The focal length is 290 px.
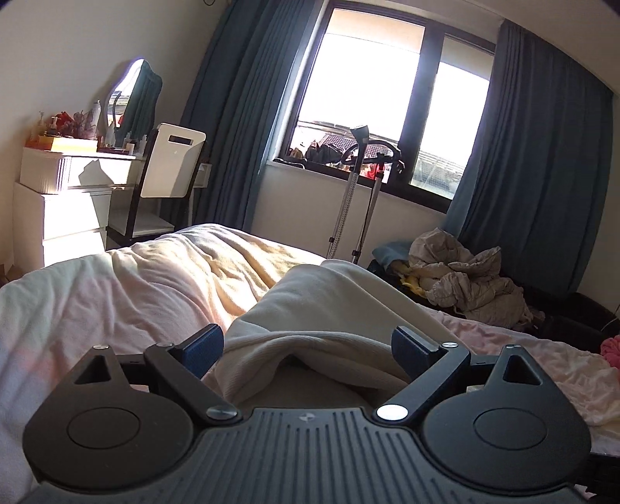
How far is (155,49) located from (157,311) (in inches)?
66.78

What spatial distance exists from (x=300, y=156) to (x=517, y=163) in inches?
56.88

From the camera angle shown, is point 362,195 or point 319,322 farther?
point 362,195

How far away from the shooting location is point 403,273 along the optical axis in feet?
4.51

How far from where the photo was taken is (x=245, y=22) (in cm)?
148.6

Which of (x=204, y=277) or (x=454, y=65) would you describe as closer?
(x=204, y=277)

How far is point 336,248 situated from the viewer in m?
1.52

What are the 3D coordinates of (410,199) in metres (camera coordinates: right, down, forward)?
(0.644, -0.372, 1.696)

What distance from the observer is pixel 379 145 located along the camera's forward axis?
4.167 ft

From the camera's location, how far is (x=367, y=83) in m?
1.69

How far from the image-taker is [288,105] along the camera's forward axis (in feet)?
5.62

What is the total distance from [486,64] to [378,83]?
84.7 centimetres

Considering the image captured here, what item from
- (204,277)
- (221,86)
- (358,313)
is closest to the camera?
(358,313)

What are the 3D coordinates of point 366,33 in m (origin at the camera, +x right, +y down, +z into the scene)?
(0.427, -1.622, 1.584)

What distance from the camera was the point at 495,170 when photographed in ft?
4.57

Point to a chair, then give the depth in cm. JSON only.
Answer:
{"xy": [171, 167], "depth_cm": 115.1}

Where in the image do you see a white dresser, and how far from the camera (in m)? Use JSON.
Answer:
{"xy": [66, 202], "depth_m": 0.751}

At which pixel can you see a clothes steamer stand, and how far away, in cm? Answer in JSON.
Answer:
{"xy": [346, 201], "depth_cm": 141.0}

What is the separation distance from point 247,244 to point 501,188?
1576mm

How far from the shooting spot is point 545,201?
1349 mm
